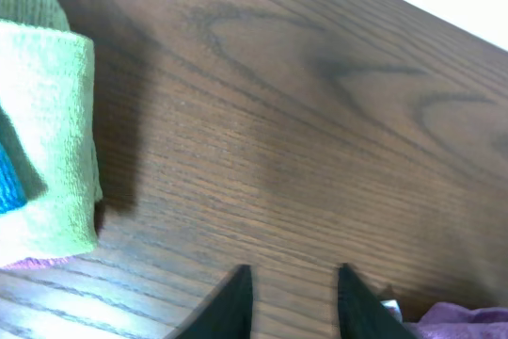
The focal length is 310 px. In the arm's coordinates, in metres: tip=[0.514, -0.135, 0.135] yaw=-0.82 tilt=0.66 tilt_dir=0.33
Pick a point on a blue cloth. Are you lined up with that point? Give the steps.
Blue cloth: at (6, 196)
Where the gripper would land if lowered straight down: (231, 239)
Offset right in the picture ≈ -0.105 m
Offset up in the picture ≈ 0.025 m
Picture right, in the arm's axes = (cos(yaw), sin(yaw)) = (cos(-0.82), sin(-0.82)) = (0.682, -0.731)
Picture up, in the arm's axes = (-sin(yaw), cos(yaw)) = (0.731, 0.682)
Move = offset right * picture right + offset up * picture up = -0.105 * (0.682, -0.731) + 0.025 * (0.731, 0.682) = (-0.053, 0.094) m
New position = tip + move = (0.514, -0.135) + (-0.053, 0.094) = (0.461, -0.041) m
Length of the move = sqrt((-0.053)^2 + 0.094^2) = 0.108 m
Lined up (within 0.02 m)? 0.108 >= 0.02, so no
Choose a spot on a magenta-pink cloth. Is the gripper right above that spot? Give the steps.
Magenta-pink cloth: at (451, 321)
Where the gripper would land if lowered straight down: (231, 239)
Offset right in the picture ≈ 0.172 m
Offset up in the picture ≈ -0.066 m
Picture right, in the arm's axes = (cos(yaw), sin(yaw)) = (cos(-0.82), sin(-0.82)) = (0.682, -0.731)
Picture up, in the arm's axes = (-sin(yaw), cos(yaw)) = (0.731, 0.682)
Move = offset right * picture right + offset up * picture up = 0.172 * (0.682, -0.731) + (-0.066) * (0.731, 0.682) = (0.069, -0.171) m
New position = tip + move = (0.514, -0.135) + (0.069, -0.171) = (0.583, -0.306) m
Length of the move = sqrt(0.069^2 + (-0.171)^2) = 0.184 m
Lined up (within 0.02 m)? 0.184 >= 0.02, so no
